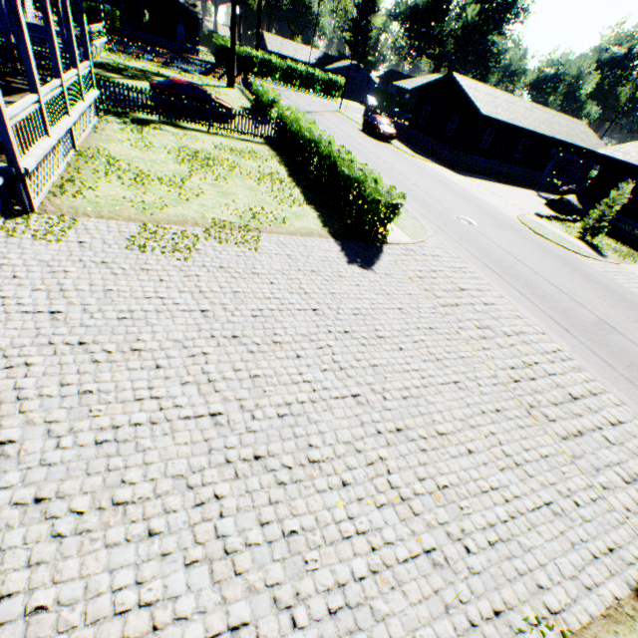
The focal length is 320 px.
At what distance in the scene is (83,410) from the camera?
4.50 metres

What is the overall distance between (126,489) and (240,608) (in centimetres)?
189

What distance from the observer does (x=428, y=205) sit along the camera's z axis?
17438 mm

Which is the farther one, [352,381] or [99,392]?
[352,381]

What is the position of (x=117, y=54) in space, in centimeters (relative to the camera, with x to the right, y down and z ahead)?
(-1960, -2569, 3097)

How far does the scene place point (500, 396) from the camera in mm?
6969

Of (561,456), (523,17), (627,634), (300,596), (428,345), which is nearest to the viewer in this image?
(300,596)

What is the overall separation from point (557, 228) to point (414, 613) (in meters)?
24.2

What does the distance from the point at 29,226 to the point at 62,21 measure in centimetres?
1945

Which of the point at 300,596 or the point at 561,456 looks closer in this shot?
the point at 300,596

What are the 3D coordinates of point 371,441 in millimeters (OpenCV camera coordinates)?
(869, 2028, 5297)

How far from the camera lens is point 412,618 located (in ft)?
12.0

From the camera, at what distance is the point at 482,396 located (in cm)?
682

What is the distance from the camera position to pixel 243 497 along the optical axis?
4.17 metres

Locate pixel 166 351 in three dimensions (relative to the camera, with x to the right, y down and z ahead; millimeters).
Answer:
(-2688, 573, 5641)

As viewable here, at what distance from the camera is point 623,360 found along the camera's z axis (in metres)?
9.58

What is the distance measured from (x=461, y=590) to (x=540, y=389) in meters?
5.17

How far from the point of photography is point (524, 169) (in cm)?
3500

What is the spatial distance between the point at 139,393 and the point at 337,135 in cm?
2868

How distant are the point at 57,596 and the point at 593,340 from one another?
1338 cm

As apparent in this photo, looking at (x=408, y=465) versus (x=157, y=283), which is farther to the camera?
(x=157, y=283)

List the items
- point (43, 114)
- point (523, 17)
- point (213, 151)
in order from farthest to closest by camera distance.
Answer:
point (523, 17)
point (213, 151)
point (43, 114)

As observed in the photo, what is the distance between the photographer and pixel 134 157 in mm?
12141
